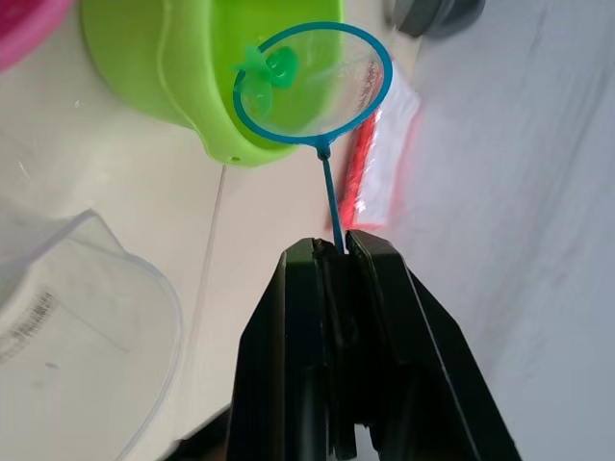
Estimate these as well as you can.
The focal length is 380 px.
is the camera less than 97 mm away from the spot at x=400, y=291
Yes or no? -> yes
As seen in the photo, which lies farther from the camera: the green fish at x=271, y=65 or the spot at x=551, y=227? -> the spot at x=551, y=227
The spot at x=204, y=82 and the spot at x=227, y=240: which is further from the camera? -> the spot at x=227, y=240
The green fish at x=271, y=65 is how far from the spot at x=166, y=47? -> 46 mm
Would the spot at x=166, y=47 be more than 100 mm from the camera in this shot? Yes or no? -> yes
i need the depth for the spot at x=49, y=24 -> 121 mm
Give me the range from the camera to the spot at x=16, y=137. -> 178 mm
